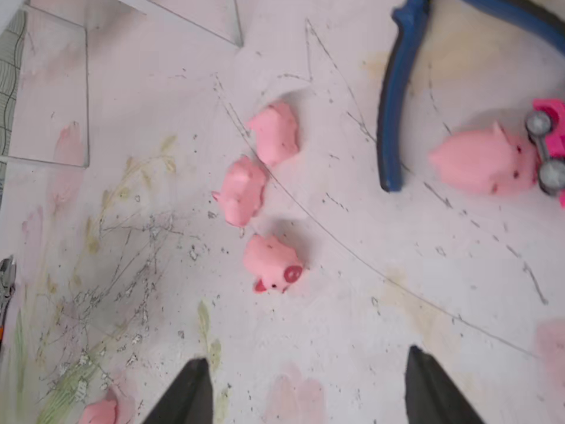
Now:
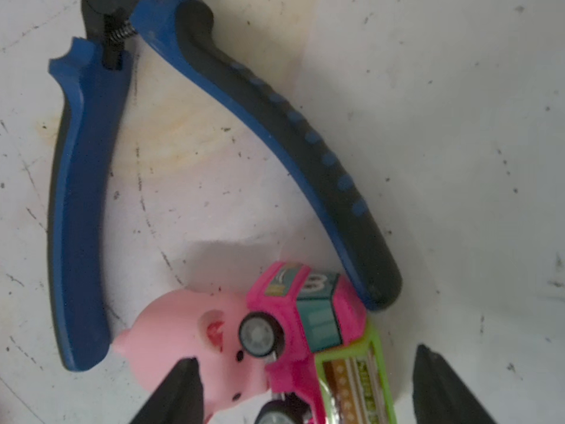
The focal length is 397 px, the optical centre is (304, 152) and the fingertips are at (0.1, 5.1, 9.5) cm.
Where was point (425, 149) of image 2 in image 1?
out of view
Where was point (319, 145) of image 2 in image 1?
out of view
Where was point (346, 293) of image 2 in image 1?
out of view
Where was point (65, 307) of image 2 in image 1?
[387, 148]
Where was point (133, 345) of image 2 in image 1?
[443, 153]
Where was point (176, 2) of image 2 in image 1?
out of view
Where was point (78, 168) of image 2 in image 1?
[401, 67]
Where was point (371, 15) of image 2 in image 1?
out of view
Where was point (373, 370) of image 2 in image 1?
out of view
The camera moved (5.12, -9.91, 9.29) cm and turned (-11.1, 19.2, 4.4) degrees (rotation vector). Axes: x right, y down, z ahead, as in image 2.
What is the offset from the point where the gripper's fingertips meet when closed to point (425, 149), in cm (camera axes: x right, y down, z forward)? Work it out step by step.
In image 1: out of view, so can't triangulate
Estimated depth ≈ 11.5 cm
Right of the camera = (x - centre x) · depth / focal length = (425 - 304) · 11.5 / 397 = 3.5 cm
Down from the camera = (y - centre y) · depth / focal length = (149 - 152) · 11.5 / 397 = -0.1 cm
From the fingertips = (right, down, depth) - fingertips = (3.5, -0.1, 11.5) - (0.1, 5.1, 9.5) = (3.4, -5.2, 2.0) cm
Between the fingers? no
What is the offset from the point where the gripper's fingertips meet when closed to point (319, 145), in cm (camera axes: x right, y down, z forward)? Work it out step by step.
In image 1: out of view, so can't triangulate
Estimated depth ≈ 11.1 cm
Right of the camera = (x - centre x) · depth / focal length = (319 - 304) · 11.1 / 397 = 0.4 cm
Down from the camera = (y - centre y) · depth / focal length = (145 - 152) · 11.1 / 397 = -0.2 cm
From the fingertips = (right, down, depth) - fingertips = (0.4, -0.2, 11.1) - (0.1, 5.1, 9.5) = (0.3, -5.3, 1.6) cm
Between the fingers? no
